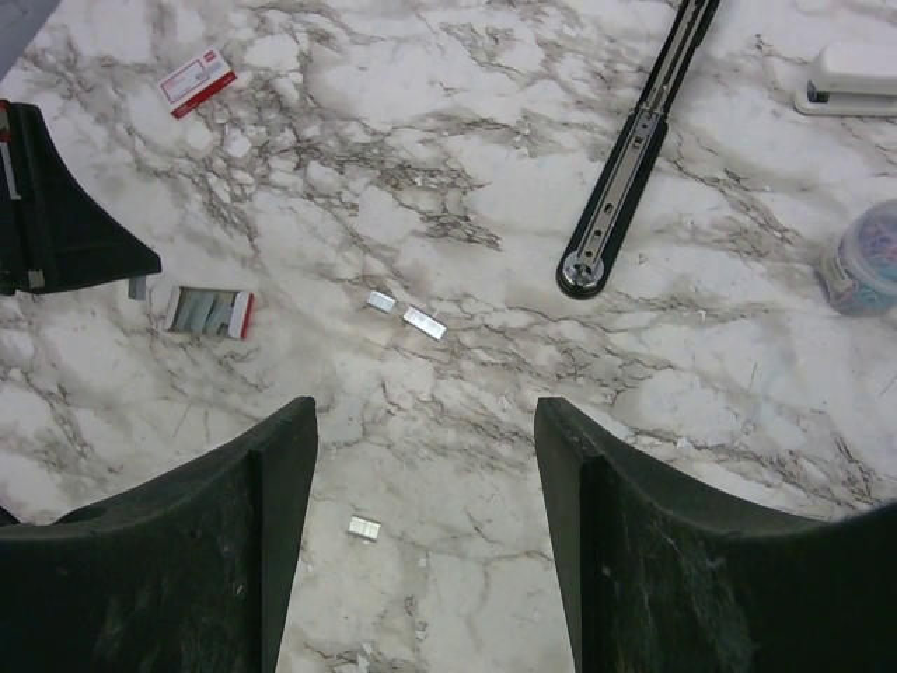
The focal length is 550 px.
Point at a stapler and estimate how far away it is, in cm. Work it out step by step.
Position in the image: (851, 83)
Edges: (845, 42), (845, 115)
Size in pixels = 115 - 42 = 73 px
True size ~ 4.9 cm
Depth = focal length * true size / size in pixels = 550 * 4.9 / 73 = 36.9 cm
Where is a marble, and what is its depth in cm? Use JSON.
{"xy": [409, 150], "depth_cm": 45.6}
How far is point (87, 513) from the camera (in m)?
0.076
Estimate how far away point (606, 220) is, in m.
0.386
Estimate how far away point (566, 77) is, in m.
0.447
